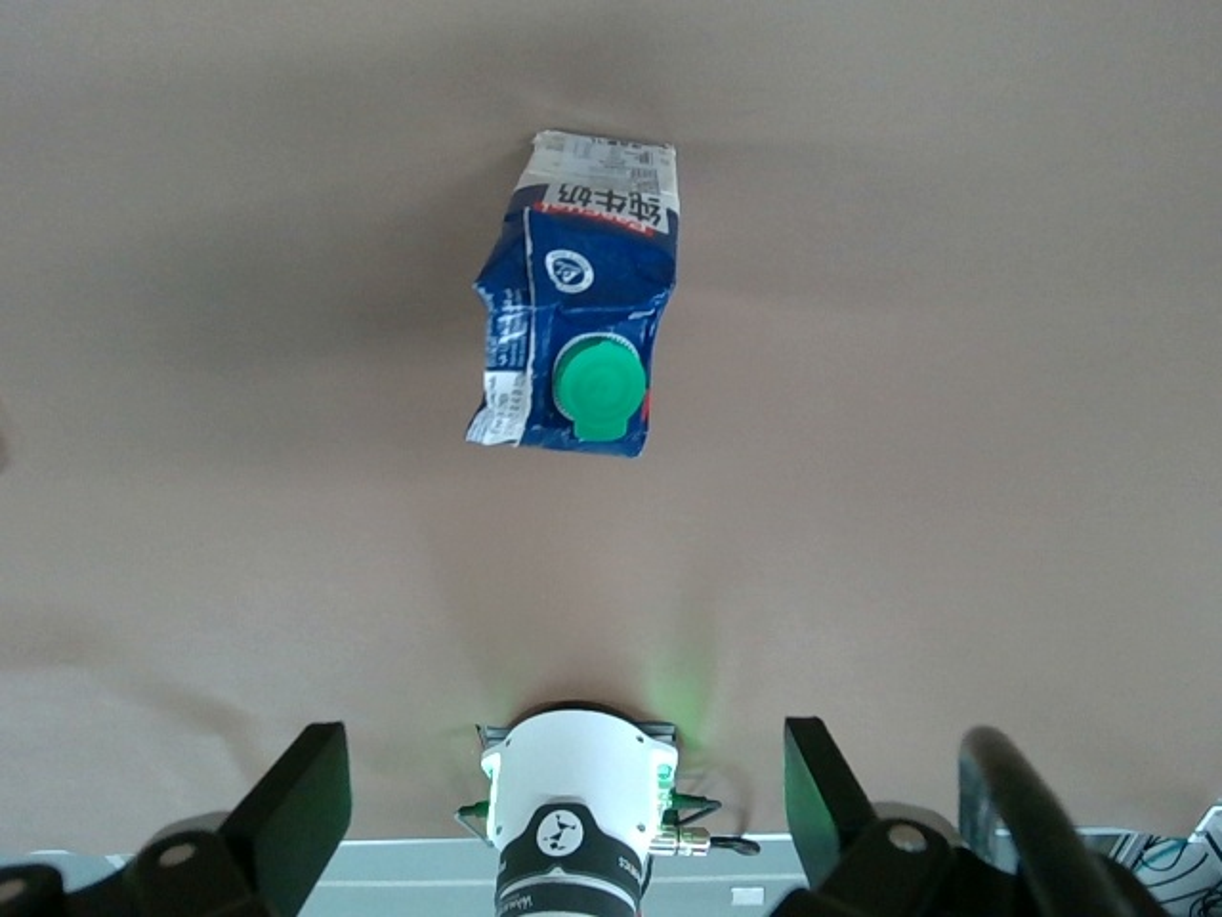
The estimated width of the green cap is 3 cm.
The camera is separated from the green cap by 26 cm.
